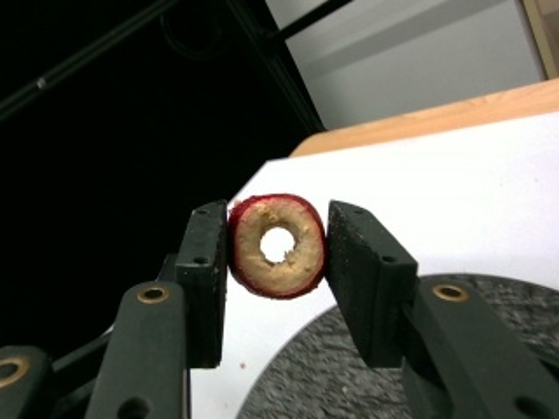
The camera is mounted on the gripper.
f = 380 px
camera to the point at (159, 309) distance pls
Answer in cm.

Around 6 centimetres.

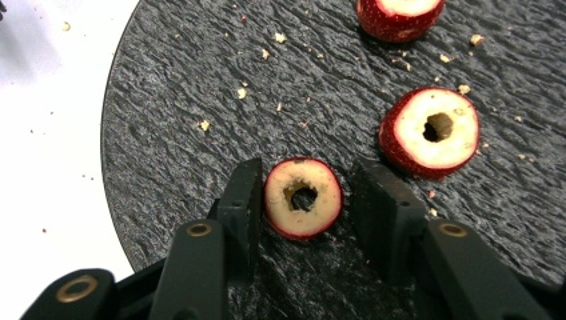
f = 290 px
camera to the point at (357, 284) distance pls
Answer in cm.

Around 11 centimetres.

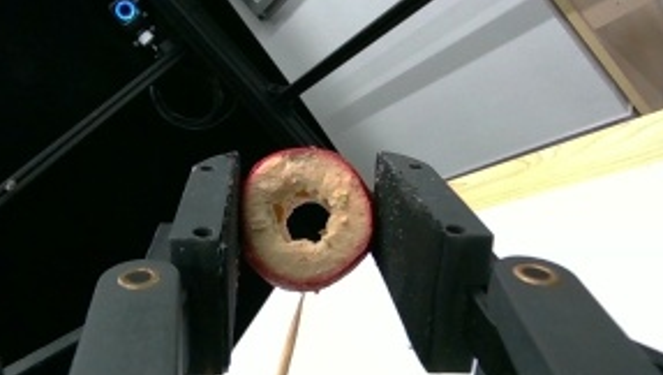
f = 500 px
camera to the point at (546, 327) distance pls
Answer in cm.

Around 6 centimetres.

